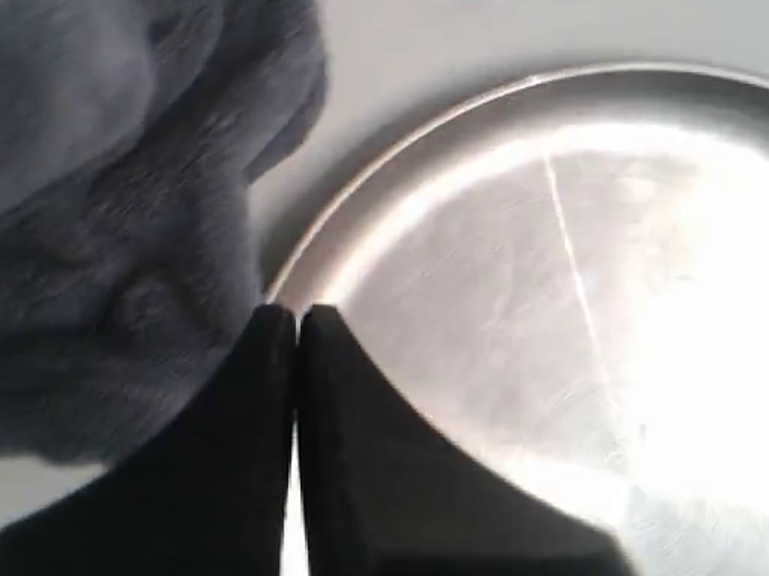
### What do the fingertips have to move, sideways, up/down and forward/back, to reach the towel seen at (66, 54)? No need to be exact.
Left by 5 cm, then up by 5 cm, then forward by 6 cm.

